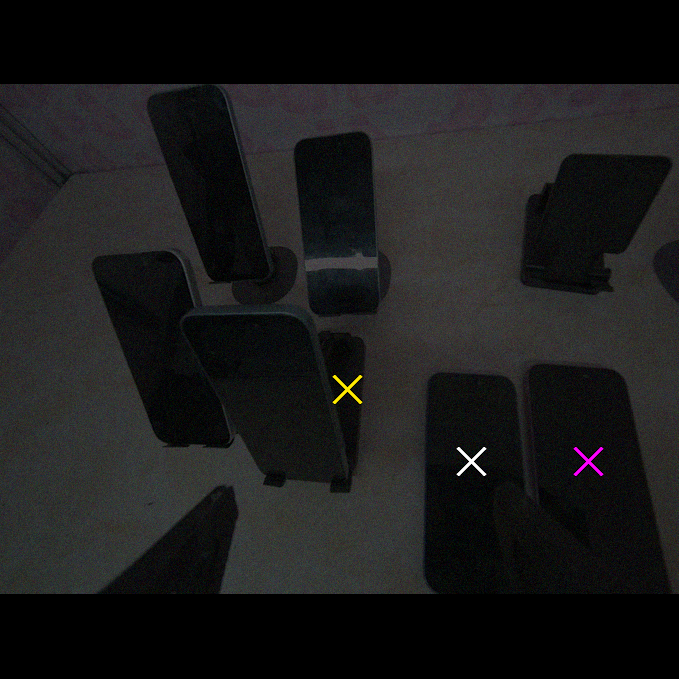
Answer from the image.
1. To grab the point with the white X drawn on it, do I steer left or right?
right
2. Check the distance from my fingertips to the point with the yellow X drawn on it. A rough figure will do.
7 in
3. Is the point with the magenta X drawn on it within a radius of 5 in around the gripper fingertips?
no
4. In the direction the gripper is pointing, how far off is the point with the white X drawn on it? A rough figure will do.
4 in
